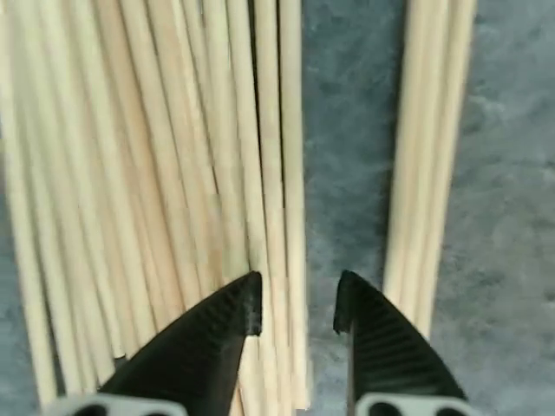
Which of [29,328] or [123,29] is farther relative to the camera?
[29,328]

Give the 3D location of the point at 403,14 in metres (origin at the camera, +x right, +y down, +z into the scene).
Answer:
(0.032, -0.053, 0.108)

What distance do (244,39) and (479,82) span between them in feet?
0.222

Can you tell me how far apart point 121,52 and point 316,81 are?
0.053m

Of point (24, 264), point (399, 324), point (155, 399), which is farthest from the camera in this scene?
point (24, 264)

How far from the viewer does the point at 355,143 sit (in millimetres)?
117

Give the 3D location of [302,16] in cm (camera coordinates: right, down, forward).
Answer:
(0.4, -5.2, 10.7)

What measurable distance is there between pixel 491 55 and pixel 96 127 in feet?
0.368

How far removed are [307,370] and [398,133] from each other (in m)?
0.085

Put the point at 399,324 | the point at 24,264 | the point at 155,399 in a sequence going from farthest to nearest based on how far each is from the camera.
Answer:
1. the point at 24,264
2. the point at 399,324
3. the point at 155,399

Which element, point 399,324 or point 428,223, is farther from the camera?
point 428,223

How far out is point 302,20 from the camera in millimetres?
108

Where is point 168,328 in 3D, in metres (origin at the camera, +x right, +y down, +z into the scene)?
(-0.029, 0.029, 0.097)

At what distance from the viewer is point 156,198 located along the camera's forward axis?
115 mm

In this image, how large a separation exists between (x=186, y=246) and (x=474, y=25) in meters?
0.105

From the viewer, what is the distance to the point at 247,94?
0.359ft

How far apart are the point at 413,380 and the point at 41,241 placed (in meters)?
0.109

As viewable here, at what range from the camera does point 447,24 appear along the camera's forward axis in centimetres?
10.6

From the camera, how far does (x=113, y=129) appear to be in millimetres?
108

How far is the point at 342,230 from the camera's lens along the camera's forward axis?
0.124 m

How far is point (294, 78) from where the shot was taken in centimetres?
10.9

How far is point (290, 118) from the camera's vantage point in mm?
112

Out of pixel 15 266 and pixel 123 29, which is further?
pixel 15 266
